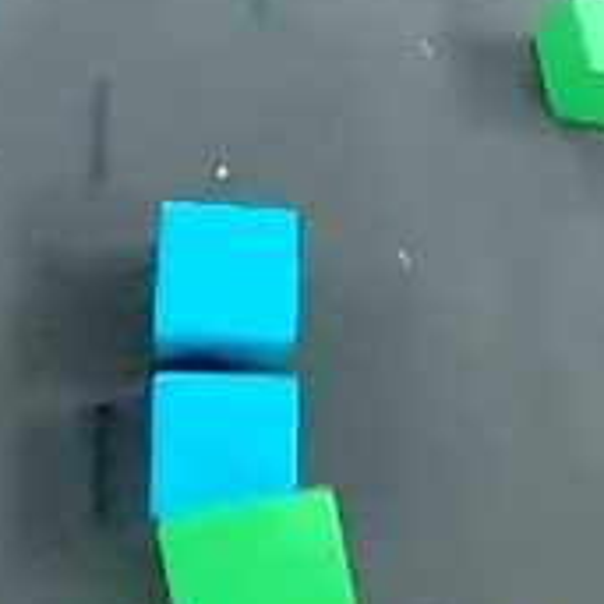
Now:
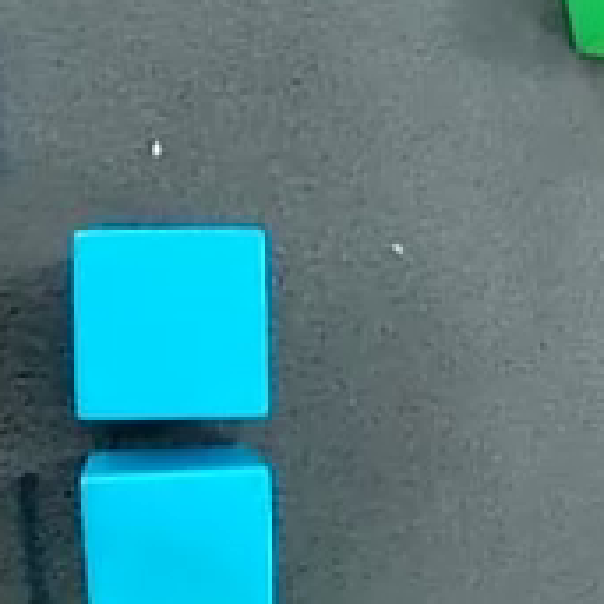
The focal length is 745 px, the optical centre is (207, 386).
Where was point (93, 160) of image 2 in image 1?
[174, 178]
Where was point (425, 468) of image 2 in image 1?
[426, 431]
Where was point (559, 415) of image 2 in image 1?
[539, 399]
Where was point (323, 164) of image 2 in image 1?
[348, 192]
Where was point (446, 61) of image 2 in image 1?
[446, 121]
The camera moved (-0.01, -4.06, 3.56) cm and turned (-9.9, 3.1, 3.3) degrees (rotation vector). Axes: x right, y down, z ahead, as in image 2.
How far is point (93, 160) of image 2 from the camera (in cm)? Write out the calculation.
Match in image 1: (174, 178)
Lens distortion: too large to triangulate
Depth: about 14.1 cm
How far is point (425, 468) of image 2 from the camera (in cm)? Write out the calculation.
Match in image 1: (426, 431)
Lens distortion: too large to triangulate
Depth: about 15.1 cm
